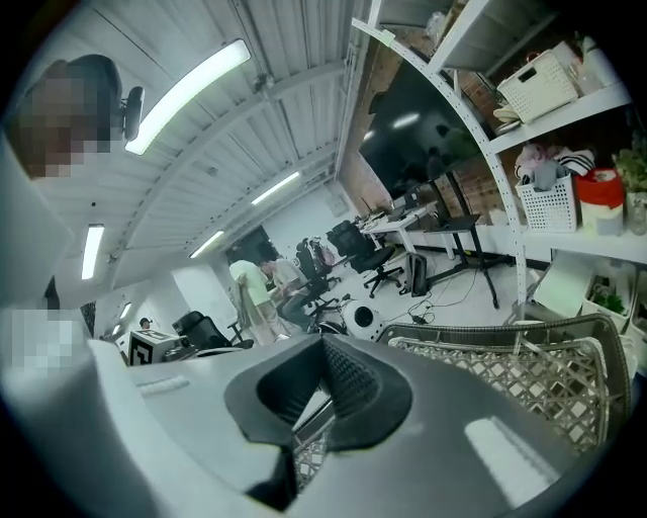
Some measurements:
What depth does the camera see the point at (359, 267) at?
Roughly 205 cm.
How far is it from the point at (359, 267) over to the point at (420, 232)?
Roughly 122 cm.
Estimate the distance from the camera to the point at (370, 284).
Roughly 240 cm.
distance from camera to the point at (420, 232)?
Roughly 222 cm.
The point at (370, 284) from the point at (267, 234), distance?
Roughly 319 cm.
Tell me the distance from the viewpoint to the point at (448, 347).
Roughly 28 cm.
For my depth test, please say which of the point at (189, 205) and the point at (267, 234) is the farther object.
The point at (267, 234).
